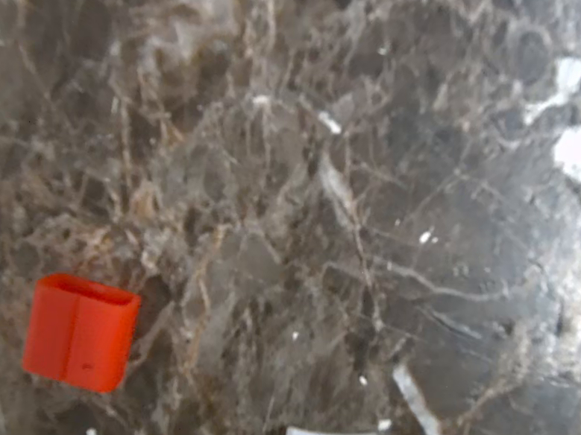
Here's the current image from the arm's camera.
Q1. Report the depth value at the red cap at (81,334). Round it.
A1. 0.09 metres.

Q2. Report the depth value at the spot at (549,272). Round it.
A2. 0.09 metres.

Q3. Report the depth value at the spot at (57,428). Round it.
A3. 0.10 metres.

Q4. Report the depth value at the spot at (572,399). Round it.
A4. 0.09 metres.

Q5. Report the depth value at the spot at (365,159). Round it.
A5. 0.09 metres.

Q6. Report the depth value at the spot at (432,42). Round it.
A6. 0.09 metres.

